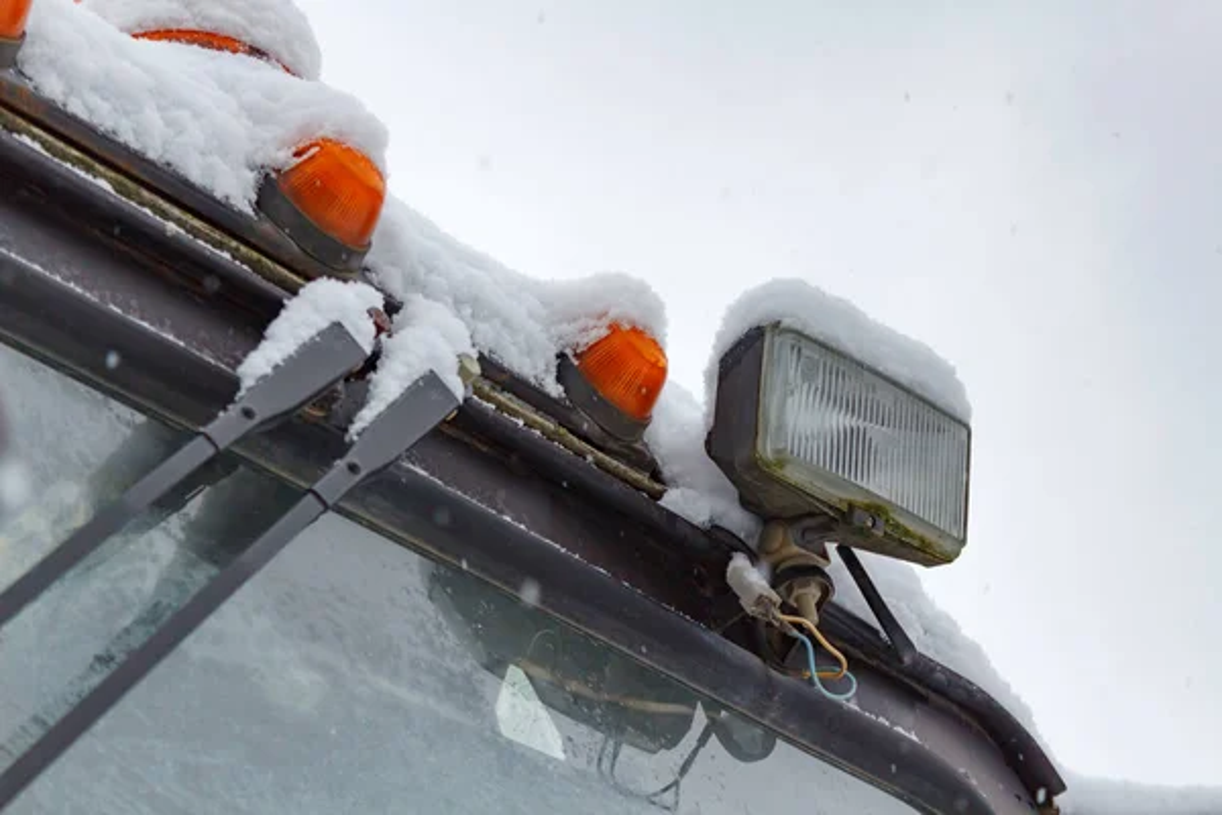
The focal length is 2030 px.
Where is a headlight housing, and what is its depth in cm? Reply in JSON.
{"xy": [840, 447], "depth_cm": 139.7}
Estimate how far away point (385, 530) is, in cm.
127.0
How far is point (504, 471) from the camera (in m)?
1.334
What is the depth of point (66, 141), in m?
1.233
